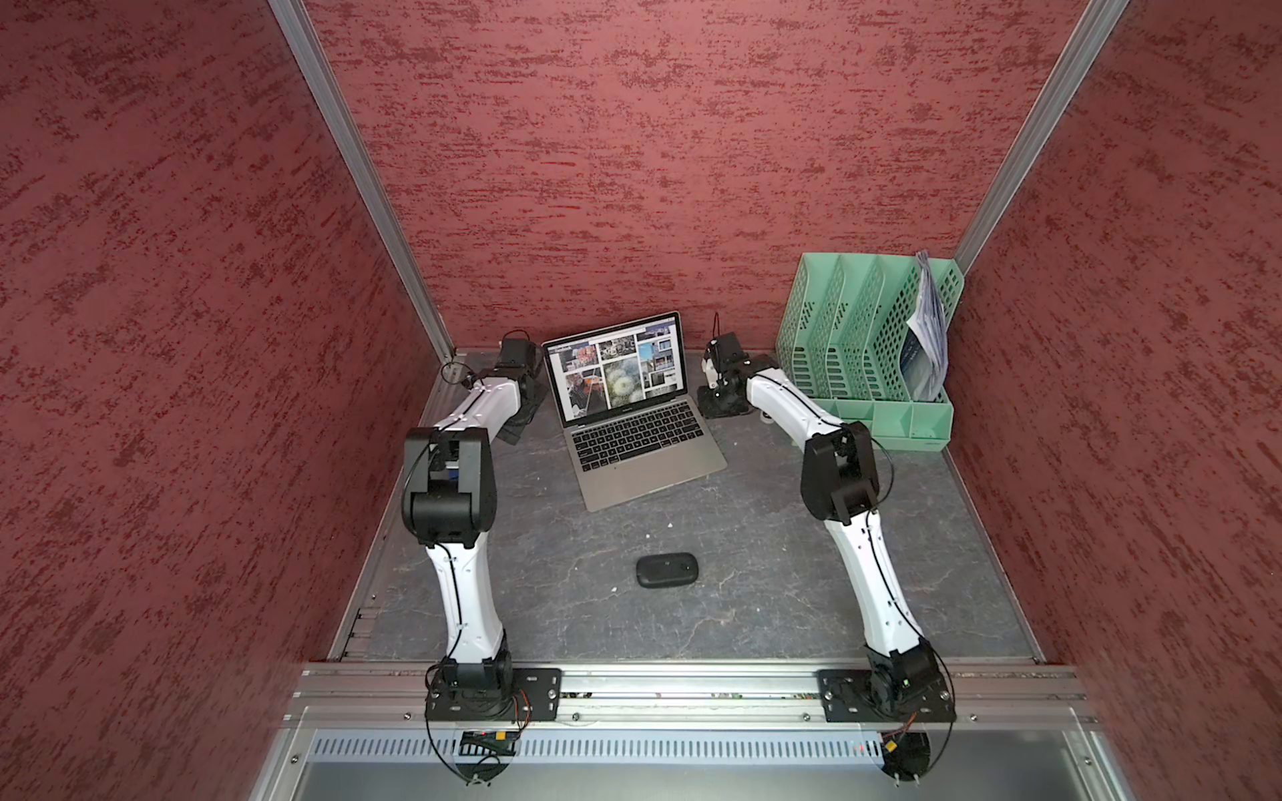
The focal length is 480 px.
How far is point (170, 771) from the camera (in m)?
0.561
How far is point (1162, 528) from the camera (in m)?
0.646
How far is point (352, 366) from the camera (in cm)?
88.6
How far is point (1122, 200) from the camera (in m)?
0.704
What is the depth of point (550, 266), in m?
1.075
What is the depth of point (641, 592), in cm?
85.5
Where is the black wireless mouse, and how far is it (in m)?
(660, 569), 0.868 m
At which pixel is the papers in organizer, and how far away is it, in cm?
(925, 353), 96.2 cm
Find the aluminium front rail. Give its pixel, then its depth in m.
(648, 697), 0.774 m
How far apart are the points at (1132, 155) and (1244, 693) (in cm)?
69.7
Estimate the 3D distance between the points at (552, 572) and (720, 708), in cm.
35.7
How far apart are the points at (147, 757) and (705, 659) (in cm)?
69.4
